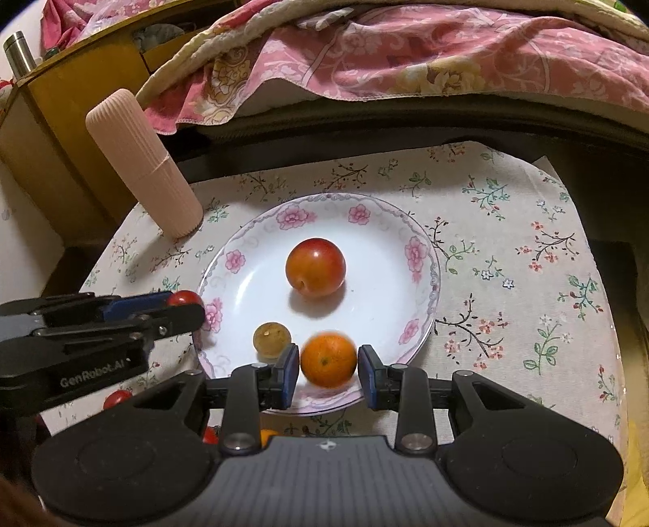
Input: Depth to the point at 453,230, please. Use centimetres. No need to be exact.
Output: That's 24 cm.
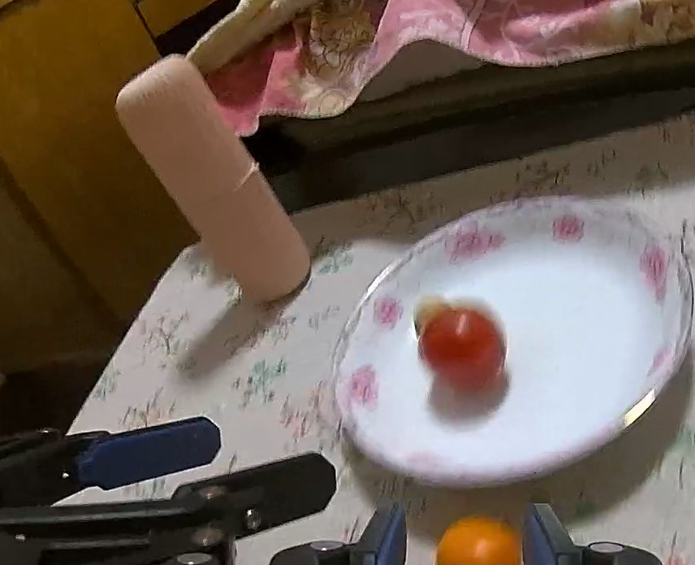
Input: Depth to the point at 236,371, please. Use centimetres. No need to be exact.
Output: That's 41 cm.
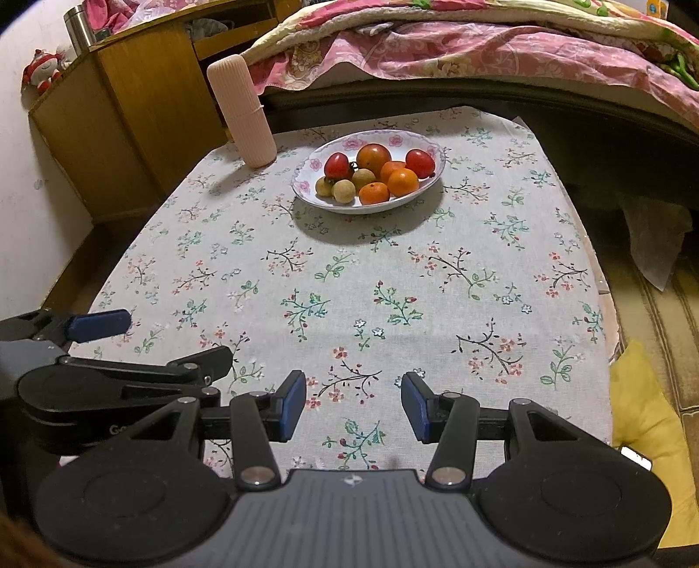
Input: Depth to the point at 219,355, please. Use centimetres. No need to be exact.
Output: That's 17 cm.
